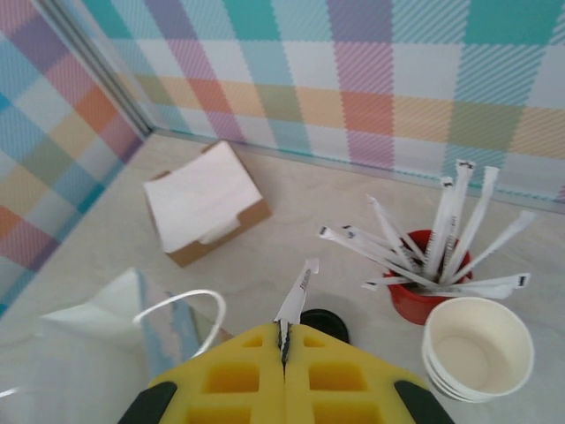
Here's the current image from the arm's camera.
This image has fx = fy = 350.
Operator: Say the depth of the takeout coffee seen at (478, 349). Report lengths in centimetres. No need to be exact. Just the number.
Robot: 40
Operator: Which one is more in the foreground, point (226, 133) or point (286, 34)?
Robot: point (286, 34)
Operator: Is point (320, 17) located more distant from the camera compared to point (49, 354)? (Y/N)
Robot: Y
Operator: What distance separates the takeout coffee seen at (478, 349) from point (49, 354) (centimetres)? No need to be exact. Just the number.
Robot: 47
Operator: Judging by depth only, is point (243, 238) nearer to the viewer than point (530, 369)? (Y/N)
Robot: N
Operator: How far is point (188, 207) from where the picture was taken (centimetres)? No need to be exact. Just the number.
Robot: 68
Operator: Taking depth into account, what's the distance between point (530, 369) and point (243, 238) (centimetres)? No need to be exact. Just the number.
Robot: 48
